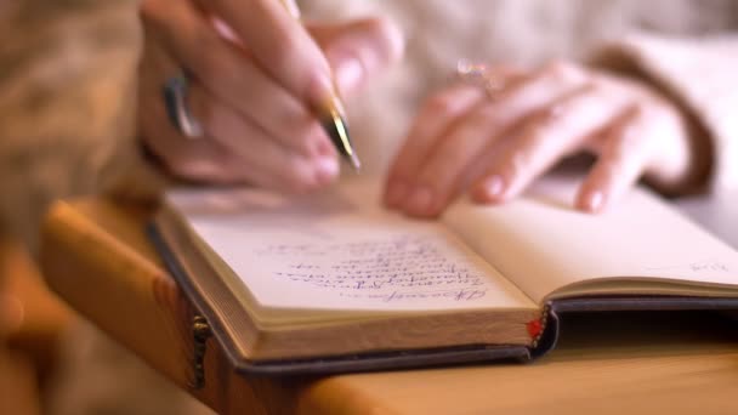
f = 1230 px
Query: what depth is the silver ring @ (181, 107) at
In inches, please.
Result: 17.2
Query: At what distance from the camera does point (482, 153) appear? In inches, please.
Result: 17.1
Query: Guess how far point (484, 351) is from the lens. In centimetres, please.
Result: 32.2
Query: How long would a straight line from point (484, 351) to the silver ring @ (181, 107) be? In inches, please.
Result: 6.5
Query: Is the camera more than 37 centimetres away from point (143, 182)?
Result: yes
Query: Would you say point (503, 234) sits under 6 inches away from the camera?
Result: no
